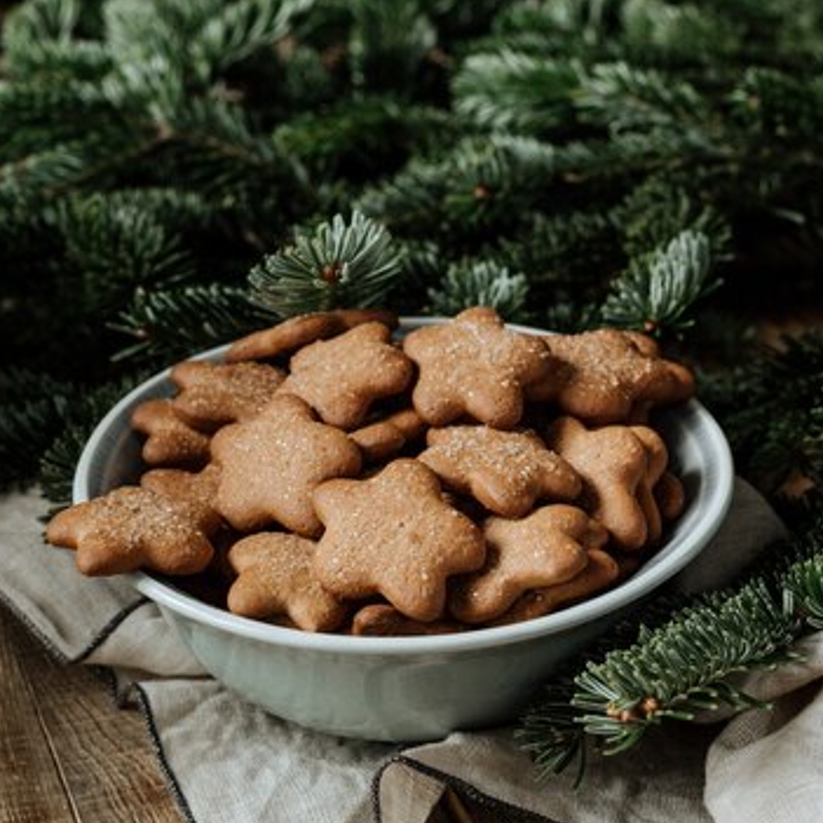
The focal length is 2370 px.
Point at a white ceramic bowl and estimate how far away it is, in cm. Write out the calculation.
Location: (411, 664)
Endpoints: (177, 627), (711, 538)
Size in the image = √((711 − 177)² + (627 − 538)²) = 541 px
Actual size ≈ 16.3 cm
Depth = focal length × actual size ÷ size in the image = 2370 × 16.3 ÷ 541 = 71.4 cm
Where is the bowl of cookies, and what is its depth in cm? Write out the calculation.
Location: (399, 509)
Endpoints: (48, 538), (732, 481)
Size in the image = √((732 − 48)² + (538 − 481)²) = 686 px
Actual size ≈ 21.0 cm
Depth = focal length × actual size ÷ size in the image = 2370 × 21.0 ÷ 686 = 72.6 cm
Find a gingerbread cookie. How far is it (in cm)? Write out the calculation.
Location: (303, 334)
Endpoints: (226, 352), (390, 313)
Size in the image = √((390 − 226)² + (352 − 313)²) = 169 px
Actual size ≈ 5.7 cm
Depth = focal length × actual size ÷ size in the image = 2370 × 5.7 ÷ 169 = 79.9 cm
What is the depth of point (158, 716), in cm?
76.1
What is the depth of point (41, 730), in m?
0.775
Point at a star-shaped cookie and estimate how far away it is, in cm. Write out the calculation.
Location: (613, 376)
Endpoints: (535, 385), (692, 381)
Size in the image = √((692 − 535)² + (385 − 381)²) = 157 px
Actual size ≈ 5.0 cm
Depth = focal length × actual size ÷ size in the image = 2370 × 5.0 ÷ 157 = 75.5 cm
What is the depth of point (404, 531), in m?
0.697
